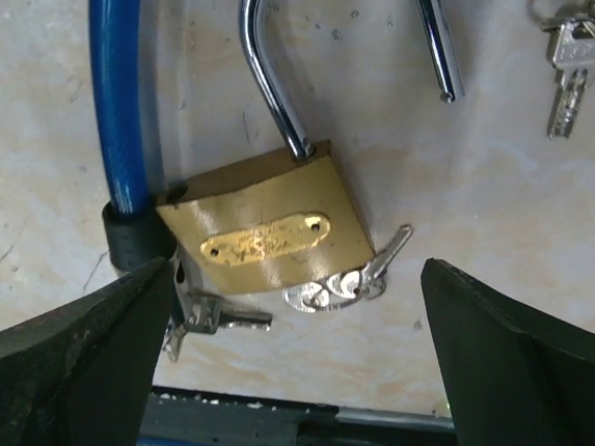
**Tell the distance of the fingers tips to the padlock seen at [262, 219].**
2.1 cm

